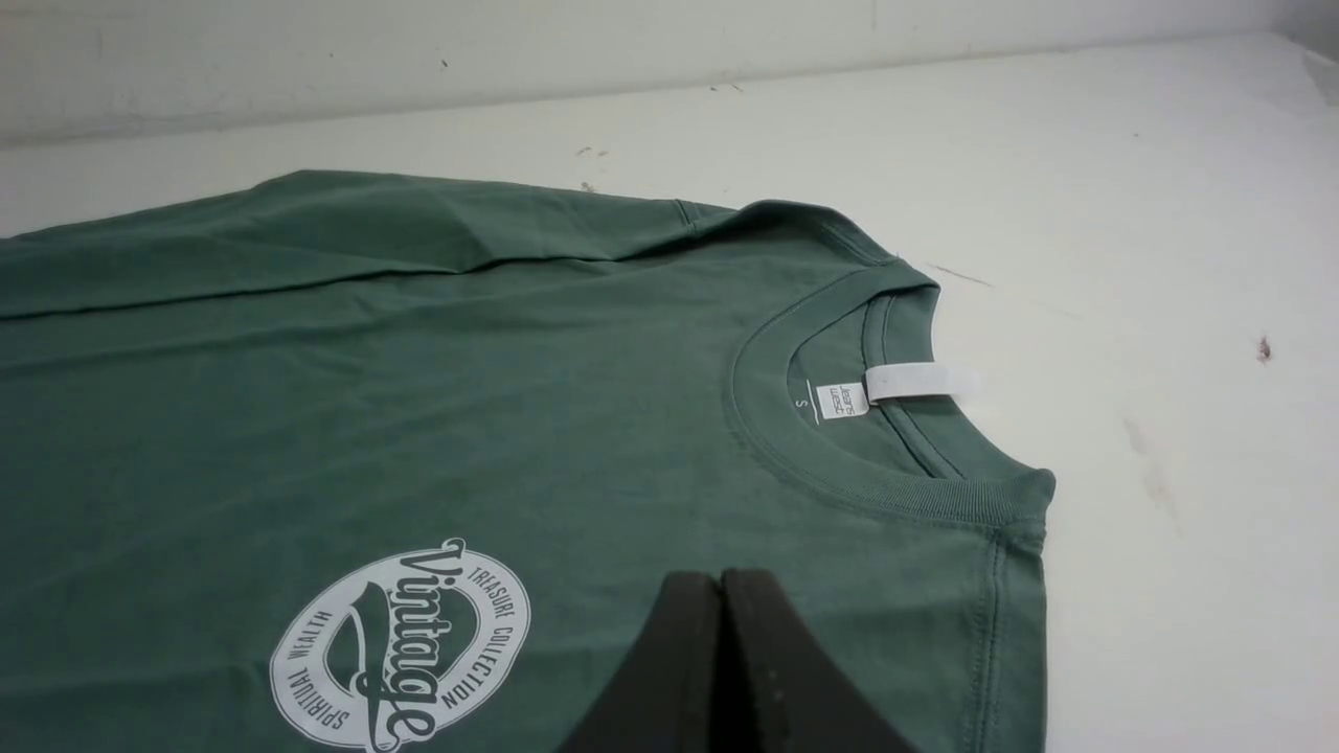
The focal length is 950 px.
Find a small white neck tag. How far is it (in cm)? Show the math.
Position in the image: (900, 380)
Endpoints: (866, 384), (978, 375)
Size in the image = √((978 - 866)² + (384 - 375)²) = 112 px
Physical size ≈ 4.8 cm
Depth = focal length · physical size / size in the image = 950 · 4.8 / 112 = 40.7 cm
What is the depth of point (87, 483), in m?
0.39
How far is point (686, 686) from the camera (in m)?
0.09
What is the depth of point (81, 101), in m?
0.77
